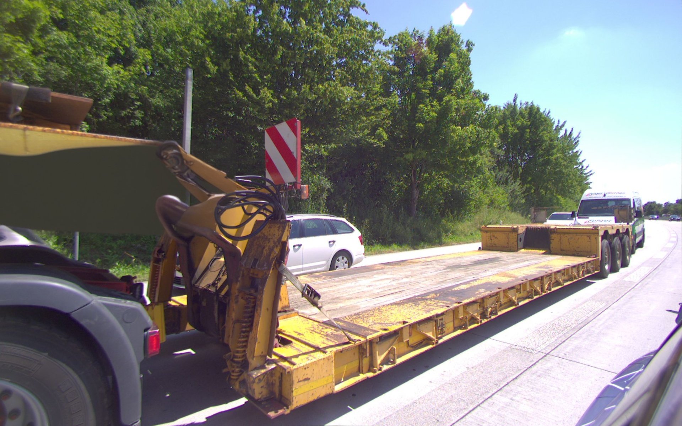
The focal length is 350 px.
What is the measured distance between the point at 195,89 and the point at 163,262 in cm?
216

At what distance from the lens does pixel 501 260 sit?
6894 millimetres

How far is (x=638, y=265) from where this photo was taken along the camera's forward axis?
32.6 ft

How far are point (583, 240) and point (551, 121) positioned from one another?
3167 cm

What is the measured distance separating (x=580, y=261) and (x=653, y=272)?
383cm

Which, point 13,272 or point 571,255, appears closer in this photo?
point 13,272

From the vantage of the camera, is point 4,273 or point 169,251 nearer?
point 4,273

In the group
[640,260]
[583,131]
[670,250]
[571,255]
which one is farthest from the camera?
[583,131]

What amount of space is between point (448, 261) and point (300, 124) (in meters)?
5.13

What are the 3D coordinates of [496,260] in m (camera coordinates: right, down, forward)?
(3.13, 0.96, 6.88)

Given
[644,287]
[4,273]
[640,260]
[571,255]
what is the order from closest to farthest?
[4,273], [644,287], [571,255], [640,260]

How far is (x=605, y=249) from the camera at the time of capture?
808cm

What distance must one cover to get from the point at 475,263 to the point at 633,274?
496 centimetres

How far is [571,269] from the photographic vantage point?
6.42m

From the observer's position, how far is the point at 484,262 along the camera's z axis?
654cm

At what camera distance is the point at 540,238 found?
9234mm

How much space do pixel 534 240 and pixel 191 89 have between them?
31.1 feet

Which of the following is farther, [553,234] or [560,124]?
[560,124]

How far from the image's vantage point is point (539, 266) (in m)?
6.08

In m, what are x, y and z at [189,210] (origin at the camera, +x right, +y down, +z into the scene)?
(-0.91, 0.01, 2.17)

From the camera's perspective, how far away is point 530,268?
5.85 metres

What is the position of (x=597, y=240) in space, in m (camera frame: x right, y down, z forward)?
(5.88, 0.69, 7.94)

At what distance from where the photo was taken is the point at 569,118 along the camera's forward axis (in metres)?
39.7
